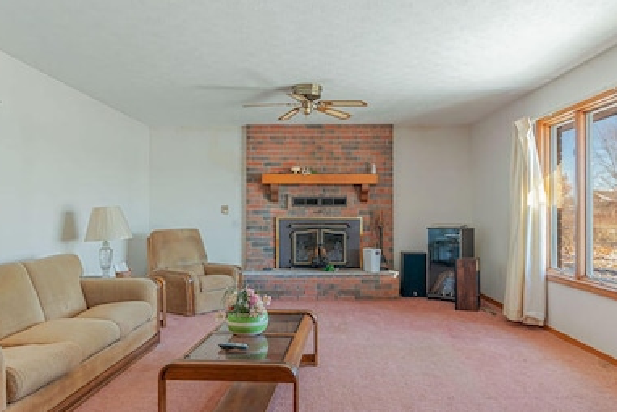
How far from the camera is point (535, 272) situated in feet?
15.7

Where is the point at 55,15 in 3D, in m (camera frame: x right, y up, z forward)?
(-1.54, 1.16, 3.06)

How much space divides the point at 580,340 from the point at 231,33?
369 centimetres

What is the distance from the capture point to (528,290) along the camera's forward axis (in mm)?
4837

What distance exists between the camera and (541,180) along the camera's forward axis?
4860mm

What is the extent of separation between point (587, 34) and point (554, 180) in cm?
183

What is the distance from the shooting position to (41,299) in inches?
139

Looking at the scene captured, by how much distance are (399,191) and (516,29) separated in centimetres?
378

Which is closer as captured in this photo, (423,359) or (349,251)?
(423,359)

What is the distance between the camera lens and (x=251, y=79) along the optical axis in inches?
176

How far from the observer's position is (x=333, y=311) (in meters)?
5.54

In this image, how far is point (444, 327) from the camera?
4.83 m

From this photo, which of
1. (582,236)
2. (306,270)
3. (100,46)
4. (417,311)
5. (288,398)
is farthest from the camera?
(306,270)

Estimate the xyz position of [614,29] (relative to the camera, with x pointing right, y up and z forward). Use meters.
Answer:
(2.03, 1.16, 3.28)

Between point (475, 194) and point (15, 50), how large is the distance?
18.0ft

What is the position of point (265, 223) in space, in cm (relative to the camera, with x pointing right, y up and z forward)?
(-59, -25, 687)

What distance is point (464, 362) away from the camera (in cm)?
369

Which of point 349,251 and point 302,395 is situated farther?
point 349,251

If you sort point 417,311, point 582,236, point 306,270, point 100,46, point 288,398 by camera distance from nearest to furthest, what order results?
point 288,398, point 100,46, point 582,236, point 417,311, point 306,270

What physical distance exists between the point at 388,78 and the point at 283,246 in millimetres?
3154

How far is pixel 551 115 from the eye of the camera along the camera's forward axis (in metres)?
4.66

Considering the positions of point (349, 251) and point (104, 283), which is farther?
point (349, 251)

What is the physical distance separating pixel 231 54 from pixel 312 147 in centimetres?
321
